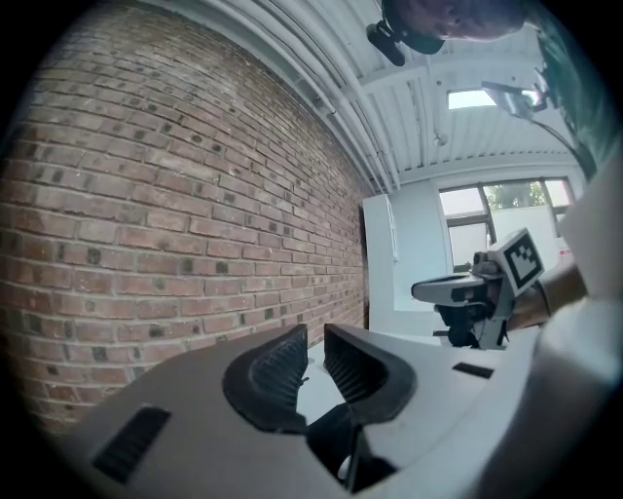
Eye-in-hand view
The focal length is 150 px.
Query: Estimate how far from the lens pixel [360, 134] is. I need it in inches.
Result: Looking through the camera, pixel [360, 134] is about 49.6 inches away.
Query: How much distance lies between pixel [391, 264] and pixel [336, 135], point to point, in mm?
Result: The estimated distance from pixel [336, 135] to pixel [391, 264] is 1469 millimetres.
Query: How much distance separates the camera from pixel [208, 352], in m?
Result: The z-distance from the camera to pixel [208, 352] is 0.058 metres.
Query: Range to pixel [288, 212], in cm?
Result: The distance from the camera to pixel [288, 212] is 68.9 centimetres.
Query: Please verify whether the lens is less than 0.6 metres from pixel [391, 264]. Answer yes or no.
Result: No.
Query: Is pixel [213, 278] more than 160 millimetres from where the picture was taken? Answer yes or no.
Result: Yes.
